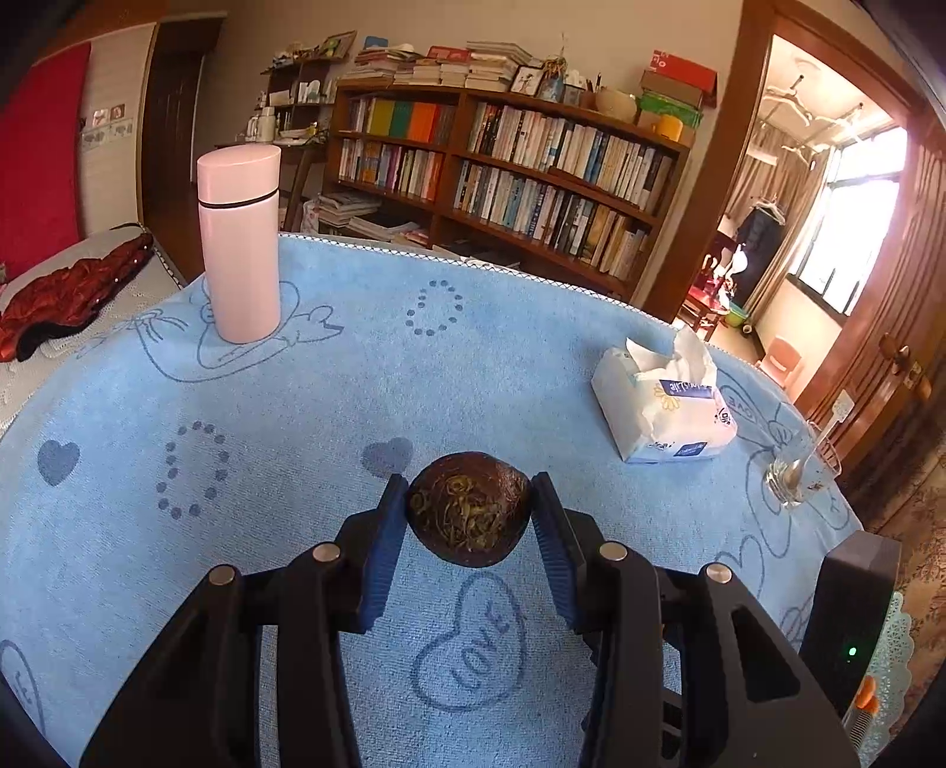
is the dark brown round fruit at column 467, row 502 thinner than 7.8 centimeters across
(Y/N) Y
Distance, the pink flask at column 237, row 179 to the dark brown round fruit at column 467, row 502 in cm? 23.8
Looking at this photo, is the pink flask at column 237, row 179 or the dark brown round fruit at column 467, row 502 farther from where the picture was taken? pink flask
